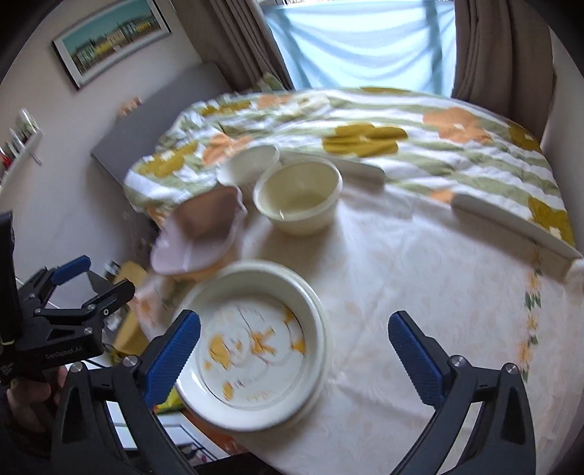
What's the depth to point (279, 408)? (Unit: cm) Return JSON.

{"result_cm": 16.5}

What's the depth to point (237, 144)? (Unit: cm) Return JSON.

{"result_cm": 92.0}

What's the depth to point (366, 360)? (Unit: cm) Return JSON.

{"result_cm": 19.8}

What's the depth to point (459, 152)? (Unit: cm) Return JSON.

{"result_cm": 53.3}

What's the depth to point (249, 421)? (Unit: cm) Return JSON.

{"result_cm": 15.9}

What's the depth to point (334, 220)? (Unit: cm) Return JSON.

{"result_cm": 30.4}

the depth at point (360, 209)? (Unit: cm) Return JSON.

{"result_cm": 30.0}

